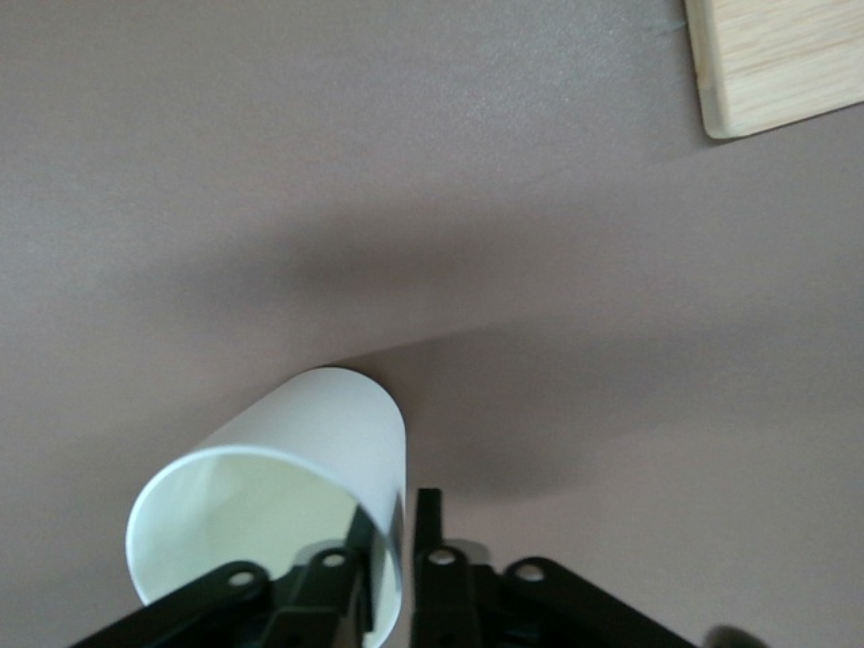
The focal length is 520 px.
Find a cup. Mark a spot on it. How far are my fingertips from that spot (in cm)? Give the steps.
Where the fingertips would meet: pixel (400, 516), depth ~ 16.4 cm
Cup: pixel (267, 492), depth ~ 19.2 cm
Ahead = object depth - fingertip depth = 19.2 - 16.4 = 2.8 cm
Right of the fingertips ~ -5.1 cm
Down from the fingertips ~ 0.2 cm
Straight-line distance = sqrt(ahead**2 + right**2 + down**2) = sqrt(2.8**2 + (-5.1)**2 + 0.2**2) = 5.8 cm
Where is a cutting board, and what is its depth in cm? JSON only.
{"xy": [778, 61], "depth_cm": 15.7}
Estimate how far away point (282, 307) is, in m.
0.204
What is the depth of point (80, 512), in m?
0.242
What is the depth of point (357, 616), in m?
0.113
